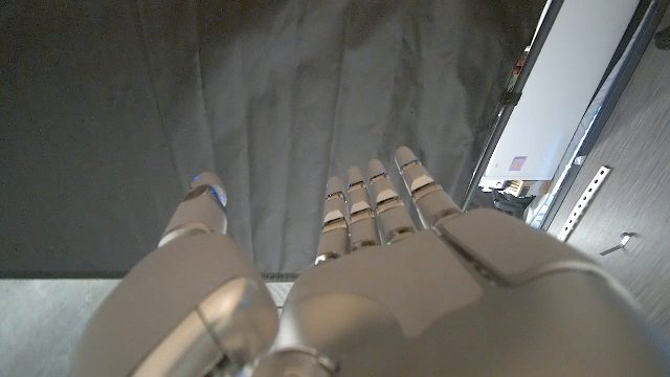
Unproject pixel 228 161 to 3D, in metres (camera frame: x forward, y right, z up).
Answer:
(0.570, -0.248, 0.074)

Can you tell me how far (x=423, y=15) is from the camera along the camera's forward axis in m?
0.445

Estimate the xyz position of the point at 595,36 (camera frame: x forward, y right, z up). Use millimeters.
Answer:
(1060, 1206, 662)

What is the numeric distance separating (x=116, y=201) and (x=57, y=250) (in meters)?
0.268

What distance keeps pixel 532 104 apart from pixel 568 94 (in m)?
0.174

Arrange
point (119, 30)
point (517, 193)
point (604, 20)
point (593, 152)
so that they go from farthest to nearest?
point (517, 193)
point (593, 152)
point (604, 20)
point (119, 30)

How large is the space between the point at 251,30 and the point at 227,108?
15.2 cm

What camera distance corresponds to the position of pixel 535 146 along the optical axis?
1.264 meters

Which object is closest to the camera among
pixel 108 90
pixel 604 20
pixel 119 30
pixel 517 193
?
pixel 119 30

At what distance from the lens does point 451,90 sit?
505 mm

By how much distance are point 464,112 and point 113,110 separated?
0.777 metres

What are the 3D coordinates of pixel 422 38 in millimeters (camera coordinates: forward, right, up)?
(462, 184, 285)

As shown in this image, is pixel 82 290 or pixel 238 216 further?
pixel 82 290

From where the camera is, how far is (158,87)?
19.33 inches

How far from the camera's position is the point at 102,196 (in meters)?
0.599

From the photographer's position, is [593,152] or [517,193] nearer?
[593,152]

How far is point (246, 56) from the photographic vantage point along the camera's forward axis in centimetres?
47.0

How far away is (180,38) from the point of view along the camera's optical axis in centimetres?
45.5

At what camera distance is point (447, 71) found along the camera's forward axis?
48.9cm

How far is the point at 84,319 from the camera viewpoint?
1199 mm

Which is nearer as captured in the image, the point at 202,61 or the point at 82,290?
the point at 202,61

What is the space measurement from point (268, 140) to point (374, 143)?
25.1cm

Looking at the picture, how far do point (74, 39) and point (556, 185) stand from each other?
1.995m
